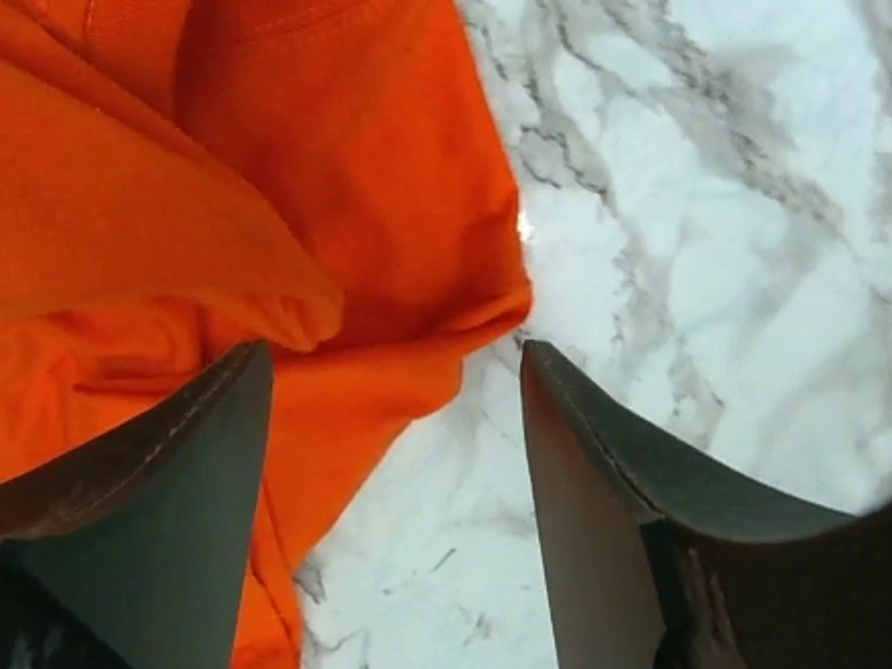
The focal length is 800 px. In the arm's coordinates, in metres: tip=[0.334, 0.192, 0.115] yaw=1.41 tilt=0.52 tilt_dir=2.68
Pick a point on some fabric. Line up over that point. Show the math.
Fabric: at (98, 143)
Where the gripper would land: (352, 209)
Offset right in the picture ≈ -0.053 m
Offset up in the picture ≈ 0.037 m
Picture right, in the arm's axes = (cos(yaw), sin(yaw)) = (cos(1.41), sin(1.41)) = (0.160, 0.987)
Picture up, in the arm's axes = (-sin(yaw), cos(yaw)) = (-0.987, 0.160)
Move = offset right · picture right + offset up · picture up = -0.053 · (0.160, 0.987) + 0.037 · (-0.987, 0.160) = (-0.045, -0.046) m
New position = tip + move = (0.334, 0.192) + (-0.045, -0.046) = (0.289, 0.146) m
Distance to move = √((-0.045)² + (-0.046)²) = 0.064 m
Lined up to begin with (within 0.02 m)? 0.064 ≥ 0.02, so no
